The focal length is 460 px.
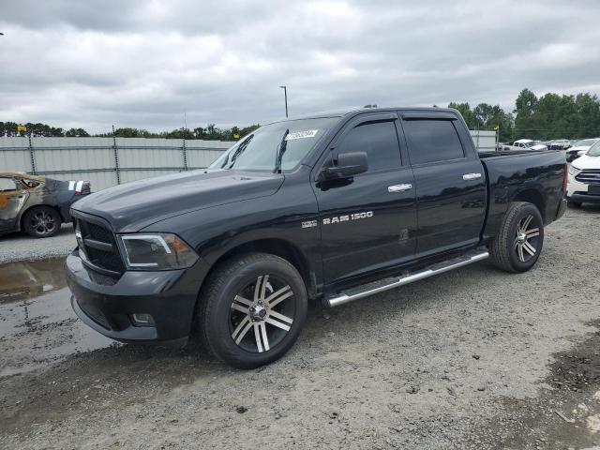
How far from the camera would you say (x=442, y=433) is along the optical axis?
2.51 m

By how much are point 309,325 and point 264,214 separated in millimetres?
1344

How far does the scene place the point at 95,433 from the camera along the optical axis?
2648 millimetres

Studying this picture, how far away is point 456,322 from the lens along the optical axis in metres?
4.02

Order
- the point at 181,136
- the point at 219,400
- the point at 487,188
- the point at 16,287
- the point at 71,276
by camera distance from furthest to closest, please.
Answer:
the point at 181,136 > the point at 16,287 > the point at 487,188 > the point at 71,276 > the point at 219,400

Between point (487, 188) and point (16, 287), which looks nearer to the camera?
point (487, 188)

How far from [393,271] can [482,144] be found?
3055 centimetres

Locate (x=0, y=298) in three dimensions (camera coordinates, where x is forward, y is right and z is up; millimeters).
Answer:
(5336, -3509, -862)

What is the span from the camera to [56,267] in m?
6.68

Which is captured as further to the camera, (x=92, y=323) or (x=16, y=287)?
(x=16, y=287)

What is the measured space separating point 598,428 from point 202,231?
2.58 metres

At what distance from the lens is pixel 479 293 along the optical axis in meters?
4.76

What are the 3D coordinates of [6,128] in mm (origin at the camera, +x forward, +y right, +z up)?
(53219, -34338, 11227)

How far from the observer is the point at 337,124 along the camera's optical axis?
153 inches

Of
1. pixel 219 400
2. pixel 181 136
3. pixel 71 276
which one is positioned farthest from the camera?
pixel 181 136

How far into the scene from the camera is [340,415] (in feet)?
8.89

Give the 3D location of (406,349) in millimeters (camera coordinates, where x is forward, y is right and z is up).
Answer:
(3547, 829, -967)

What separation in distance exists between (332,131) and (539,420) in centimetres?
251

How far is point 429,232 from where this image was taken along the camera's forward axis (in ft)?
14.1

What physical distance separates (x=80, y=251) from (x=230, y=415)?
6.43ft

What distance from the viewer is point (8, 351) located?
12.7ft

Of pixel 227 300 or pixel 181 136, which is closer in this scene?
pixel 227 300

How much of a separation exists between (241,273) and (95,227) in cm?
114
